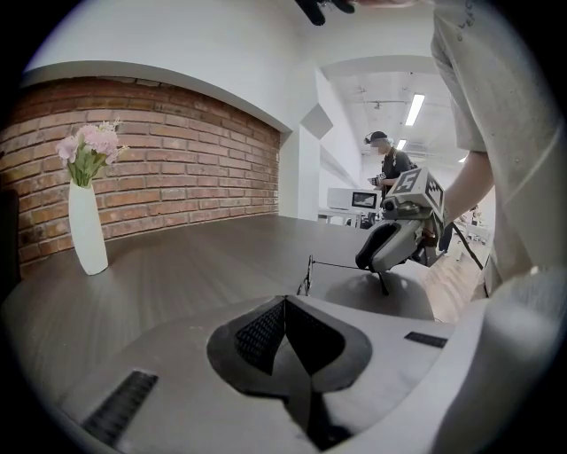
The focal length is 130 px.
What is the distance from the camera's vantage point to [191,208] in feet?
1.921

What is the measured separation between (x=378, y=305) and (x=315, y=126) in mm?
1338

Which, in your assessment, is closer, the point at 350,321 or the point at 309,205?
the point at 350,321

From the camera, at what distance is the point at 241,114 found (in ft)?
2.267

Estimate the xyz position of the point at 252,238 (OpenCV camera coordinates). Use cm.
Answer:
(-10.7, 3.7, 41.8)

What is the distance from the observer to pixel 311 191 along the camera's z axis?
1.202 meters

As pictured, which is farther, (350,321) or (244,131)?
(244,131)

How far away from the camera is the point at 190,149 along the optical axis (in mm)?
517

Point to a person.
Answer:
(390, 163)

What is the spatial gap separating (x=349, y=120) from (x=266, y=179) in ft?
10.650

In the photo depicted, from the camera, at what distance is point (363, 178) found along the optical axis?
4.651 m

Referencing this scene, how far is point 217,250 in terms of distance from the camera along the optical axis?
31.1 centimetres

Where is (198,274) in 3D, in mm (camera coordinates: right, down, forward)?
(-156, 85, 202)

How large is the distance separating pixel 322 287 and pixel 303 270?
5.4 centimetres

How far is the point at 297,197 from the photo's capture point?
41.61 inches

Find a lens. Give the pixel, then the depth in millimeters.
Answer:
(306, 277), 216 millimeters

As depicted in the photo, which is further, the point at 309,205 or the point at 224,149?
the point at 309,205

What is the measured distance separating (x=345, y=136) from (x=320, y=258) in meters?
3.057

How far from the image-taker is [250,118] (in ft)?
2.466
